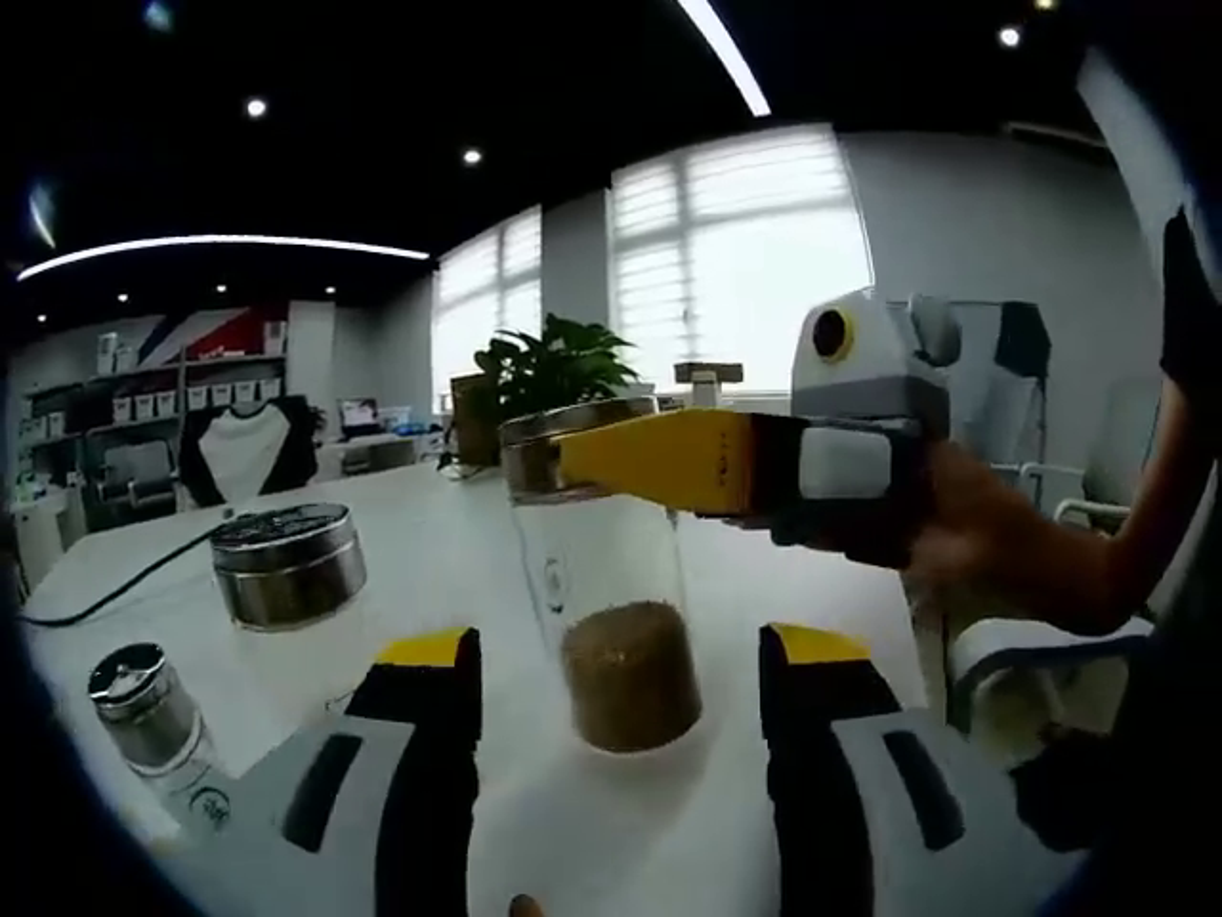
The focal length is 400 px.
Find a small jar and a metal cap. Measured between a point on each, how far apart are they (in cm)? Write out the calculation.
Small jar: pixel (600, 553), depth ~ 10.5 cm
Metal cap: pixel (527, 438), depth ~ 10.8 cm
Difference across the image ~ 3.7 cm
Depth difference = 10.8 - 10.5 = 0.3 cm
Total distance = sqrt(difference across the image**2 + depth difference**2) = sqrt(3.7**2 + 0.3**2) = 3.7 cm
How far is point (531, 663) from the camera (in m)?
0.212
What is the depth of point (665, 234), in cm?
238.8
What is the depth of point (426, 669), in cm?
7.9
